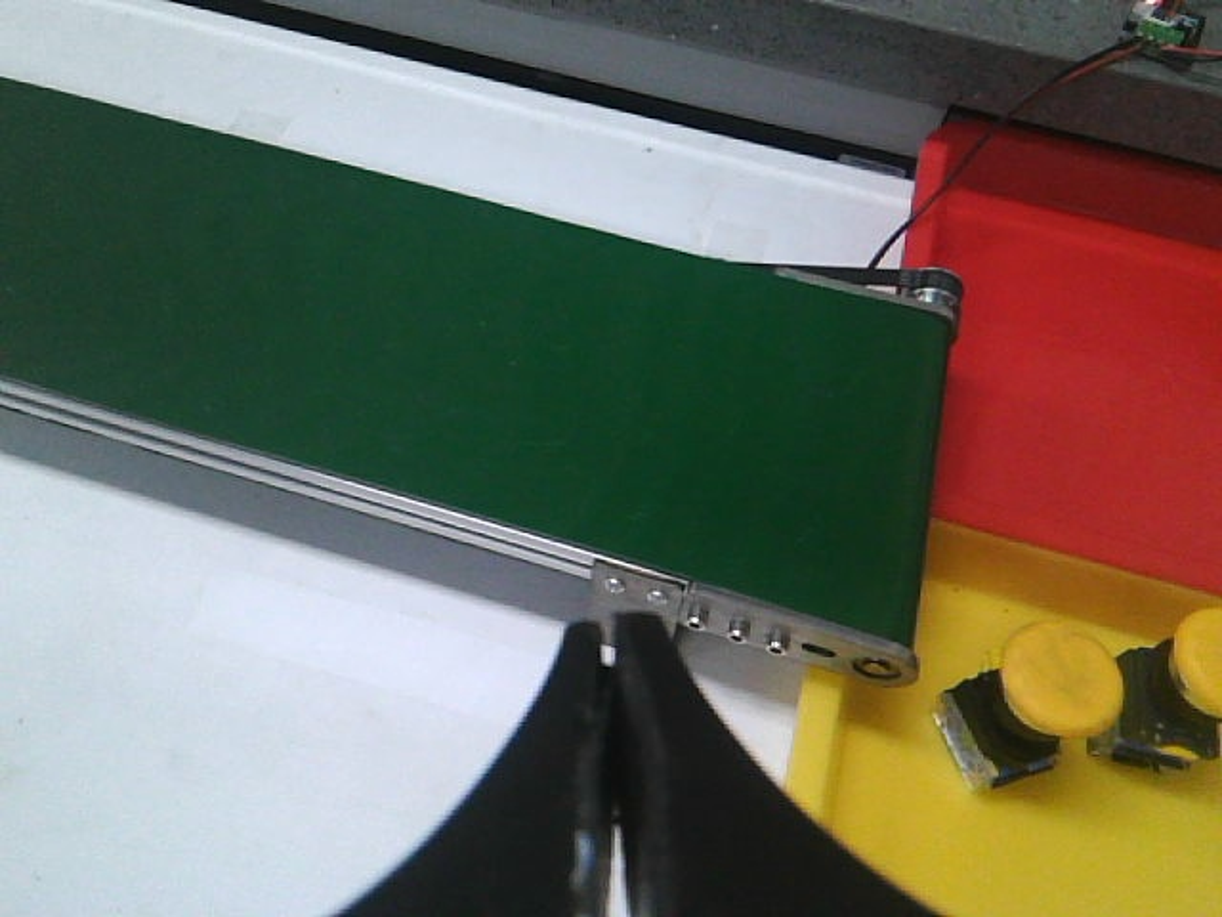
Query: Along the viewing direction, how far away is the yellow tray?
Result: It's roughly 14 inches from the lens.
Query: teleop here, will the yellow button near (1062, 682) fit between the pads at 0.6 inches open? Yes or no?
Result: No
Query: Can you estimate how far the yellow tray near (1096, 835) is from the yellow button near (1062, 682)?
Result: Estimated: 3 inches.
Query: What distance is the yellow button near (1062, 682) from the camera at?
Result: Roughly 12 inches.
